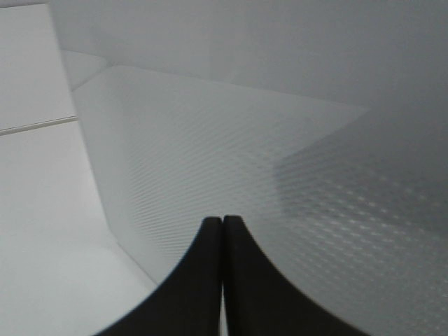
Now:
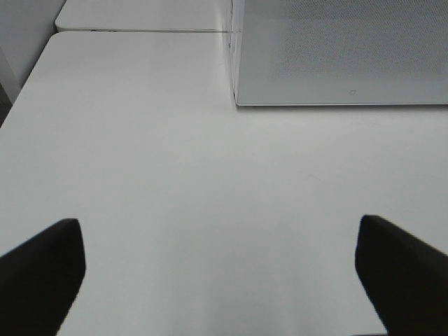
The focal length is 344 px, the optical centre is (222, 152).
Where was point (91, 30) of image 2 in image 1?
out of view
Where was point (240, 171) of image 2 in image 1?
out of view
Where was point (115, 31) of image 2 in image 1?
out of view
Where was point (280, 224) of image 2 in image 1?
out of view
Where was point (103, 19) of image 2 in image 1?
out of view
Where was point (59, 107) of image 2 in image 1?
out of view
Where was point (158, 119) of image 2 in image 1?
out of view
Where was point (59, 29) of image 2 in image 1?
out of view
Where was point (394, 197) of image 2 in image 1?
out of view
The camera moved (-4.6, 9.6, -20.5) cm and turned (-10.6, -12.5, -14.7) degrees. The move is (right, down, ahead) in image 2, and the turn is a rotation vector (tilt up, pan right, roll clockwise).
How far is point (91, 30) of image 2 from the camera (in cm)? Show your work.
Match in image 1: out of view, so can't triangulate
Estimated depth ~ 69.2 cm
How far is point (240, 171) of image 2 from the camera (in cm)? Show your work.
Match in image 1: out of view, so can't triangulate
Estimated depth ~ 44.9 cm
